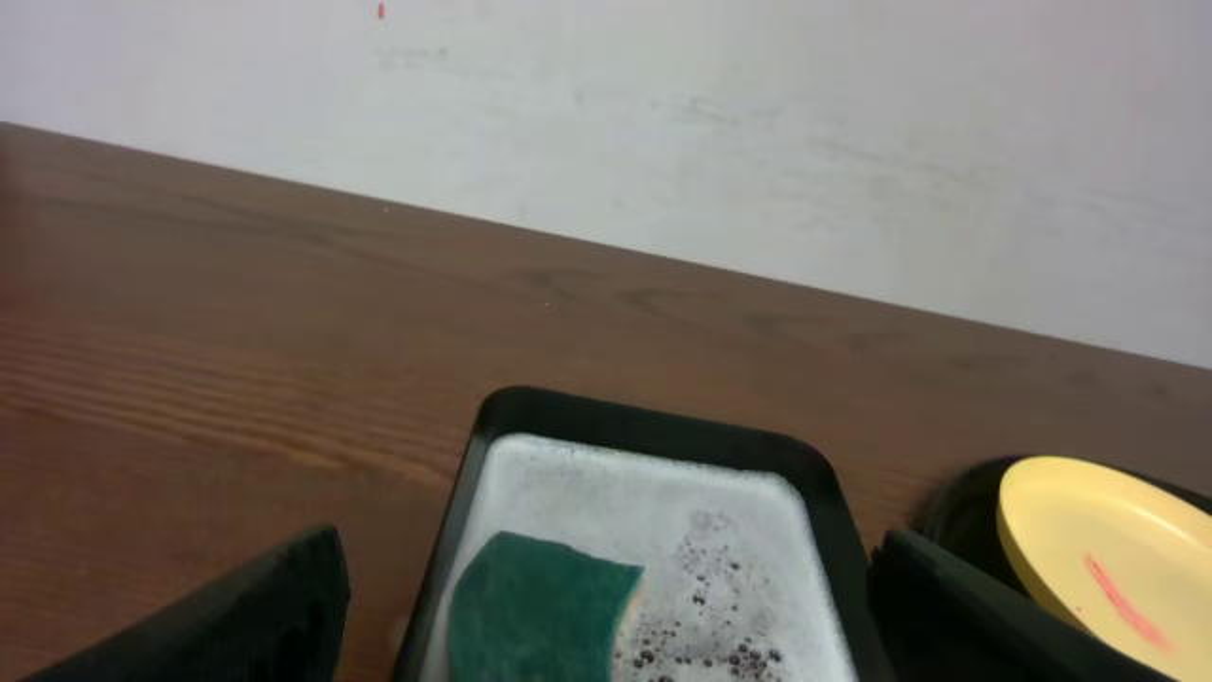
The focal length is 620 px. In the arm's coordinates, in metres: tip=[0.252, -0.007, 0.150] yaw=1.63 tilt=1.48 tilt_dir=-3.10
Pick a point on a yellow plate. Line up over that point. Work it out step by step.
Yellow plate: at (1105, 538)
Spot straight below the gripper: below the picture
Gap right in the picture ≈ 0.343 m
Gap up in the picture ≈ 0.191 m
Picture right, in the arm's axes = (cos(yaw), sin(yaw)) = (cos(1.63), sin(1.63)) = (-0.059, 0.998)
Picture up, in the arm's axes = (-sin(yaw), cos(yaw)) = (-0.998, -0.059)
Move = gap right × picture right + gap up × picture up = 0.343 × (-0.059, 0.998) + 0.191 × (-0.998, -0.059) = (-0.211, 0.331) m
Goal = tip + move = (0.252, -0.007) + (-0.211, 0.331) = (0.041, 0.324) m
Length of the move = √((-0.211)² + 0.331²) = 0.393 m
Lined up already (within 0.02 m)? 0.393 ≥ 0.02, so no
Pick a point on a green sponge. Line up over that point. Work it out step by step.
Green sponge: at (540, 599)
Spot straight below the gripper: below the picture
Gap right in the picture ≈ 0.002 m
Gap up in the picture ≈ 0.083 m
Picture right, in the arm's axes = (cos(yaw), sin(yaw)) = (cos(1.63), sin(1.63)) = (-0.059, 0.998)
Picture up, in the arm's axes = (-sin(yaw), cos(yaw)) = (-0.998, -0.059)
Move = gap right × picture right + gap up × picture up = 0.002 × (-0.059, 0.998) + 0.083 × (-0.998, -0.059) = (-0.083, -0.003) m
Goal = tip + move = (0.252, -0.007) + (-0.083, -0.003) = (0.169, -0.010) m
Length of the move = √((-0.083)² + (-0.003)²) = 0.083 m
Lined up already (within 0.02 m)? 0.083 ≥ 0.02, so no
